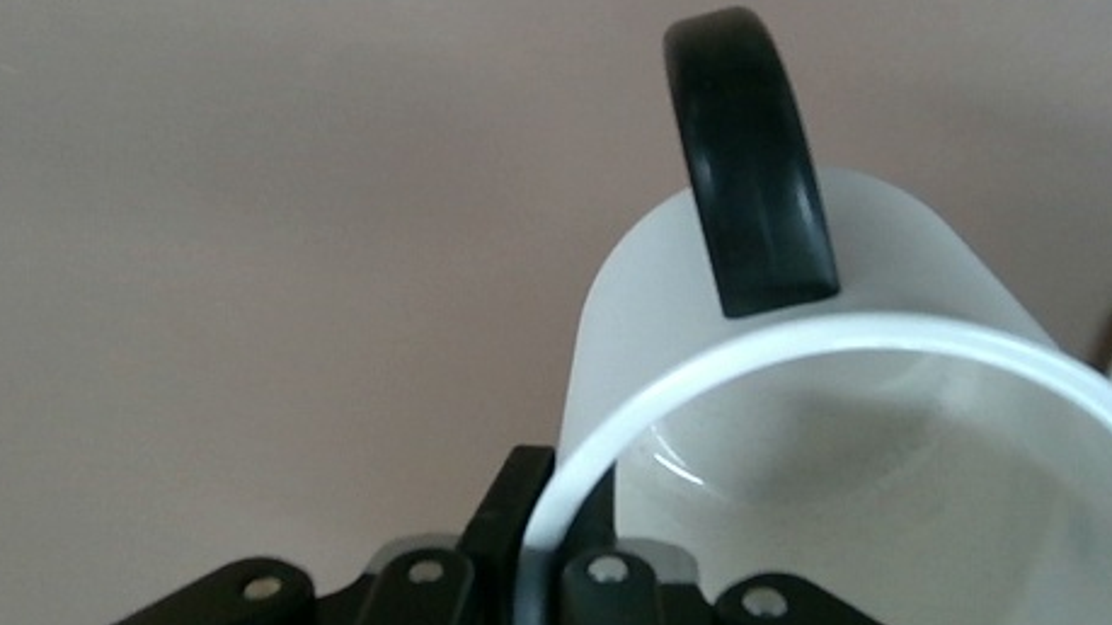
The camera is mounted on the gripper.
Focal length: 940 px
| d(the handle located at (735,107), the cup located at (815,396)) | 10 cm |
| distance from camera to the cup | 20 cm |
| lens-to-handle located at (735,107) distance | 12 cm |
